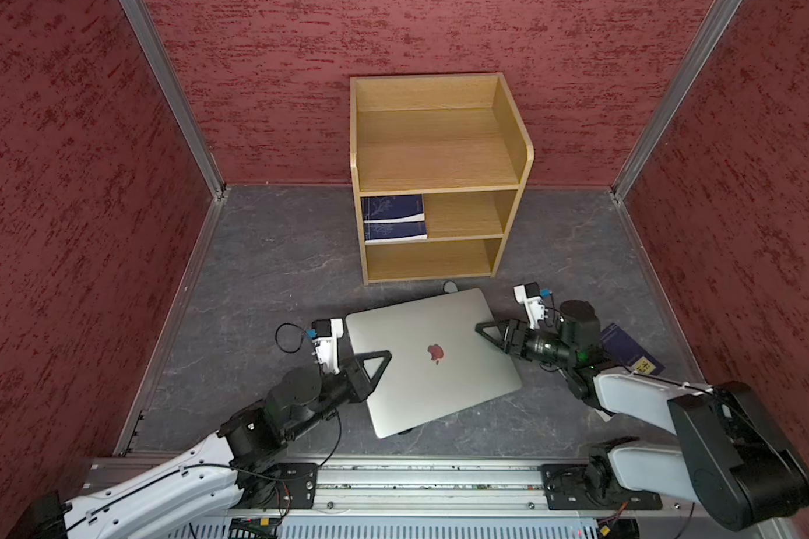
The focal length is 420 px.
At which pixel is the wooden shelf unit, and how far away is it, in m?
(440, 162), 0.828 m
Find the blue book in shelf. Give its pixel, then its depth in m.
(386, 218), 0.903 m
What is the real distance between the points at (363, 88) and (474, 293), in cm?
49.0
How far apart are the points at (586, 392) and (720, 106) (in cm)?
67.9
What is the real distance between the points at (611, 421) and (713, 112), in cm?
68.9
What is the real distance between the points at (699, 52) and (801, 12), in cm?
21.3
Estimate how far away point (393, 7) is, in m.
0.867
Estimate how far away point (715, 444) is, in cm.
43.9
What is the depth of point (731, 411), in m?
0.492
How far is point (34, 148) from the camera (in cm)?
64.4
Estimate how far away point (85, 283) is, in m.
0.752
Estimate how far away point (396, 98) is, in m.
0.906
